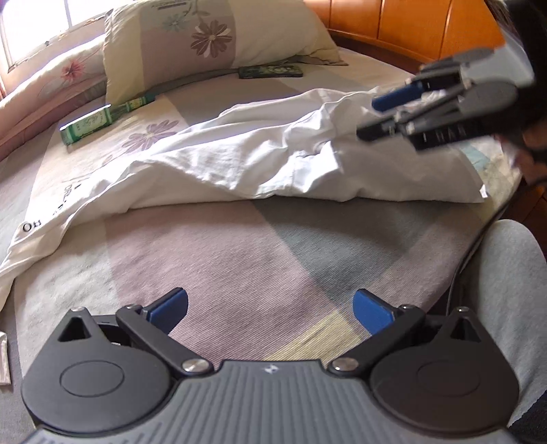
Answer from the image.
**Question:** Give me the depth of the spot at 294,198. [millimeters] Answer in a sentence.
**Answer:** The z-distance from the camera to the spot at 294,198 is 280 mm.

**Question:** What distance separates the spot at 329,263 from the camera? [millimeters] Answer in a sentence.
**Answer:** The spot at 329,263 lies at roughly 230 mm from the camera.

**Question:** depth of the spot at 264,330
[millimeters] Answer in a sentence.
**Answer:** In this image, the depth of the spot at 264,330 is roughly 194 mm.

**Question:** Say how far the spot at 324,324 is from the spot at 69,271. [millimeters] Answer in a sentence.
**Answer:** The distance separating the spot at 324,324 and the spot at 69,271 is roughly 282 mm.

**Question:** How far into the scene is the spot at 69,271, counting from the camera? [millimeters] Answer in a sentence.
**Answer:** The distance from the camera to the spot at 69,271 is 226 mm.

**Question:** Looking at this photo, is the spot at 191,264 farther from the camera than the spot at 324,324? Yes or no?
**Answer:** Yes

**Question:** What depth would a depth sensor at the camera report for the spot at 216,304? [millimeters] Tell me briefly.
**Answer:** The depth of the spot at 216,304 is 208 mm.

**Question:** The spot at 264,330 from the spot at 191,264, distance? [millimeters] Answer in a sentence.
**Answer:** The direct distance between the spot at 264,330 and the spot at 191,264 works out to 93 mm.

